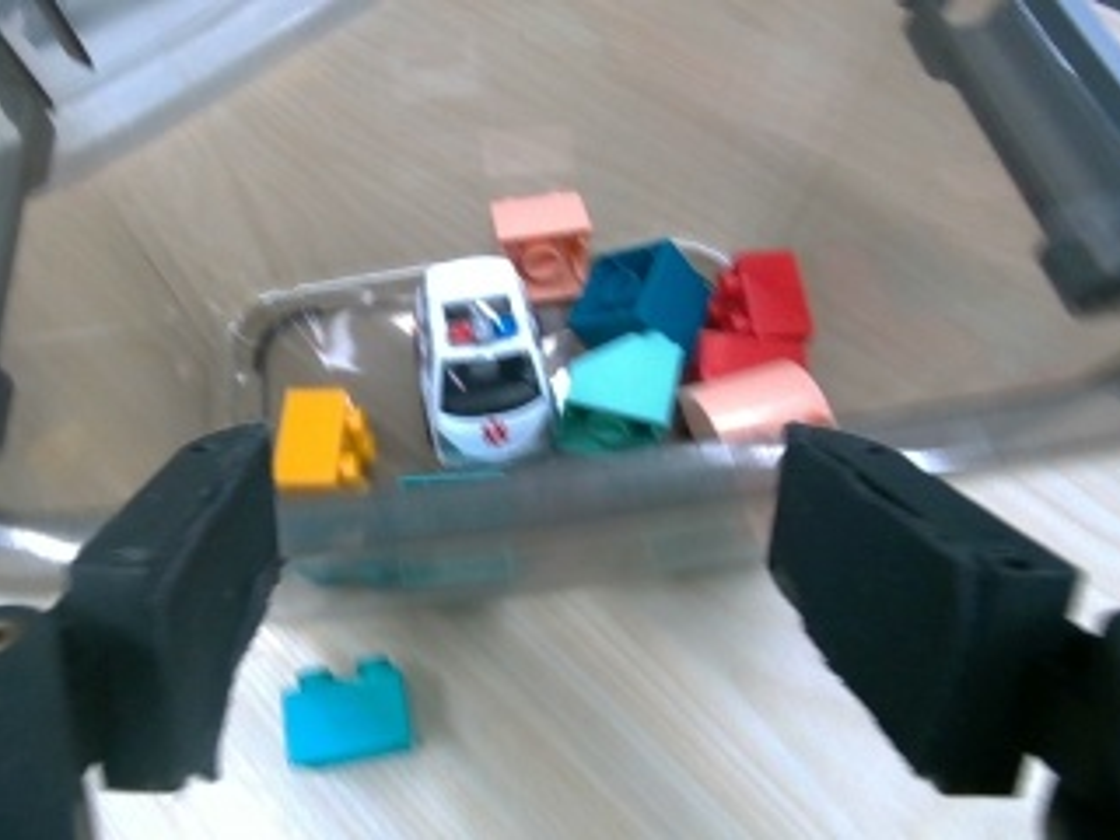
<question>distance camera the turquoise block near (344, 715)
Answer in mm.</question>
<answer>around 195 millimeters</answer>
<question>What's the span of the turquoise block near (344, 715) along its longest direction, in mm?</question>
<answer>around 32 millimeters</answer>
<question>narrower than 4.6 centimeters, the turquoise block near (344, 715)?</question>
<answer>yes</answer>
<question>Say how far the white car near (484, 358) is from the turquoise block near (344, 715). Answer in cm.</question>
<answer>around 10.7 centimeters</answer>
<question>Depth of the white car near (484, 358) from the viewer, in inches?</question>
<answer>around 9.0 inches</answer>
